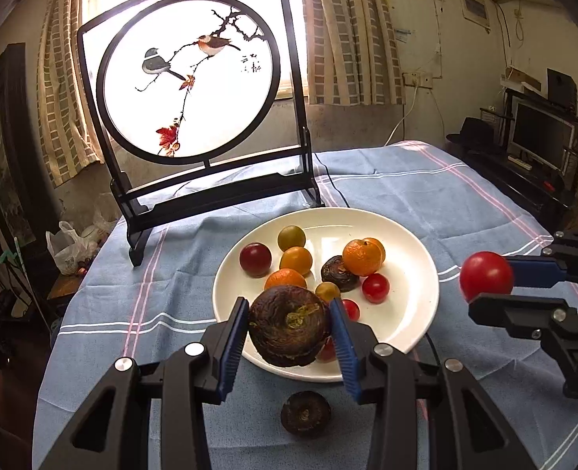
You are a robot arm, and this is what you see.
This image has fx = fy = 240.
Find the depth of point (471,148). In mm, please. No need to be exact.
919 millimeters.
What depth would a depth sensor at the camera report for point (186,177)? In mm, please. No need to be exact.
378 millimeters.
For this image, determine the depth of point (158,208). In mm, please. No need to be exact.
400 millimeters.
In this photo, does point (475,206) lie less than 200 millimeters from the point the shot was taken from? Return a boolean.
False
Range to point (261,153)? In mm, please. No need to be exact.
390 millimeters.
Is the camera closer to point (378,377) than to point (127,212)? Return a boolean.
True
